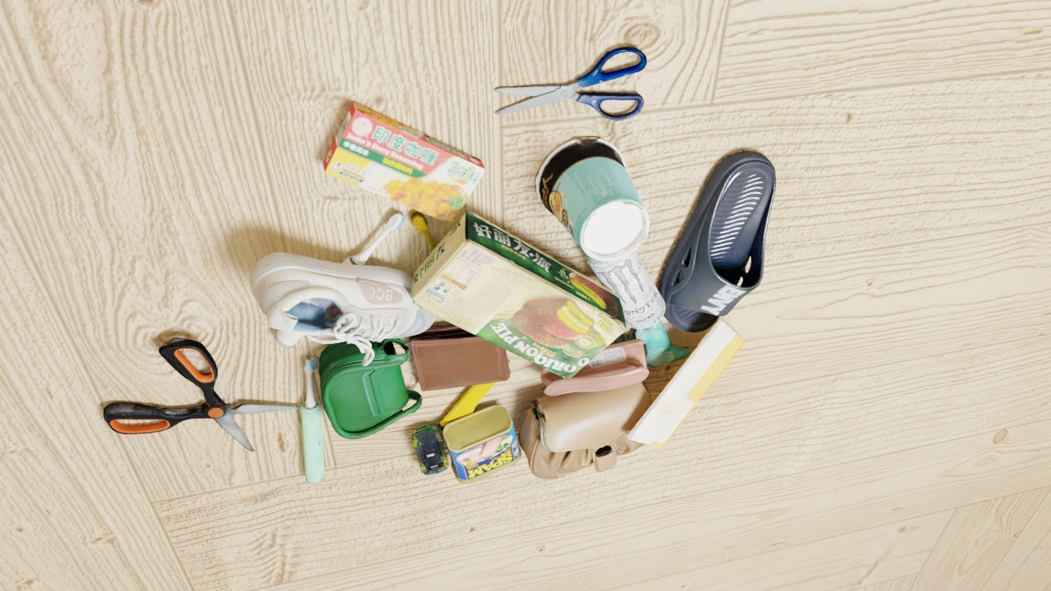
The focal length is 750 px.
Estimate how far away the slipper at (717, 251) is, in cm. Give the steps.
Opposite edges: (768, 159), (681, 331)
True size parallel to the image plane: about 24.7 cm
Apparent size = sqrt((768 - 681)^2 + (331 - 159)^2) = 193 px
Distance from the camera = focal length * true size / apparent size = 750 * 24.7 / 193 = 96.0 cm
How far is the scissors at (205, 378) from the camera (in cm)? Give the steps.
Opposite edges: (104, 416), (297, 406)
True size parallel to the image plane: about 24.1 cm
Apparent size = sqrt((297 - 104)^2 + (416 - 406)^2) = 193 px
Distance from the camera = focal length * true size / apparent size = 750 * 24.1 / 193 = 93.7 cm
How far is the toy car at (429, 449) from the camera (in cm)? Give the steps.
Opposite edges: (423, 426), (437, 473)
True size parallel to the image plane: about 7.0 cm
Apparent size = sqrt((437 - 423)^2 + (473 - 426)^2) = 49 px
Distance from the camera = focal length * true size / apparent size = 750 * 7.0 / 49 = 107.1 cm
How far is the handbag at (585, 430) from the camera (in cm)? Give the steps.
Opposite edges: (520, 427), (646, 410)
True size parallel to the image plane: about 18.4 cm
Apparent size = sqrt((646 - 520)^2 + (427 - 410)^2) = 127 px
Distance from the camera = focal length * true size / apparent size = 750 * 18.4 / 127 = 108.7 cm
